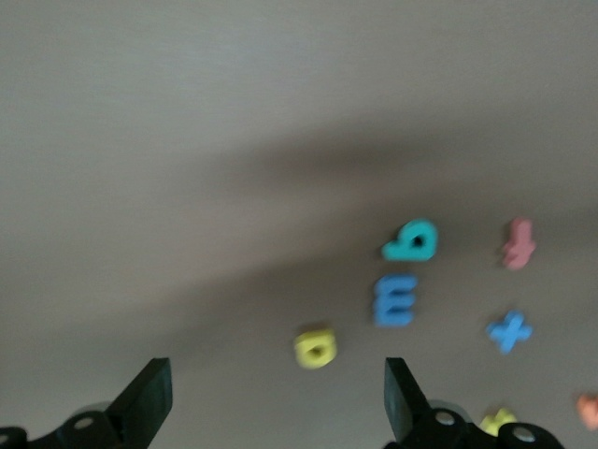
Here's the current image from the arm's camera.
Ranking pixel (268, 63) and pixel (56, 275) by depth, the farther comes out as pixel (56, 275).
Relative to the camera, pixel (163, 324) is deeper than pixel (249, 27) by 2.3 inches.
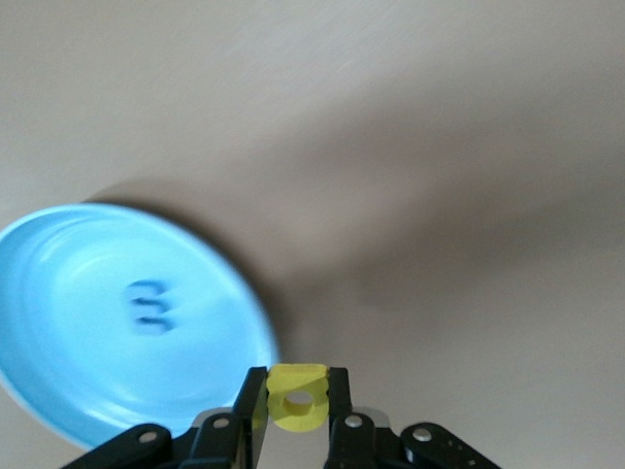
Ranking pixel (200, 47) and pixel (15, 182) by depth, the farther comes out as pixel (15, 182).
Relative to the camera, pixel (9, 176) is deeper than pixel (450, 143) by 1.7 inches.
